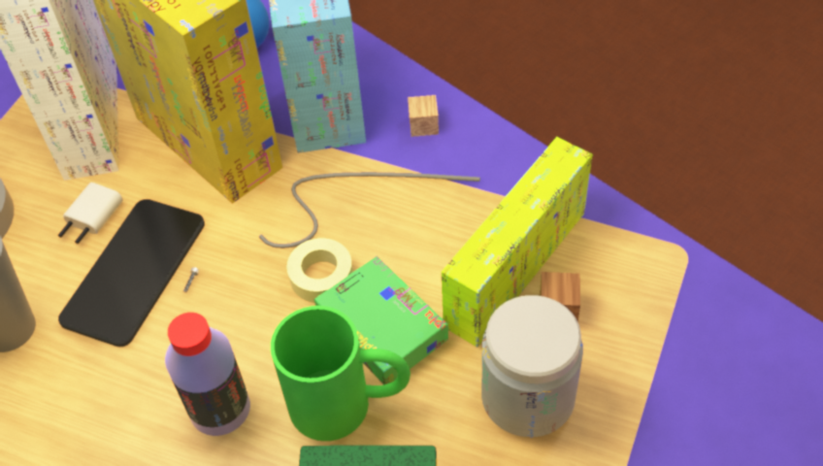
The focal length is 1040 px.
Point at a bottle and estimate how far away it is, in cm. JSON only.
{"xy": [206, 375], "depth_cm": 77.5}
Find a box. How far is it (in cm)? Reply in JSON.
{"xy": [318, 72], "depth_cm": 94.3}
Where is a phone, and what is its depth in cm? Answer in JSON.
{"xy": [131, 273], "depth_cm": 93.5}
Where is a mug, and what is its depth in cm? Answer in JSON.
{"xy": [322, 353], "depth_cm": 85.0}
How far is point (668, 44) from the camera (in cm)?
205.6
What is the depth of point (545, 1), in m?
2.148
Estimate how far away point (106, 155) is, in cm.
100.0
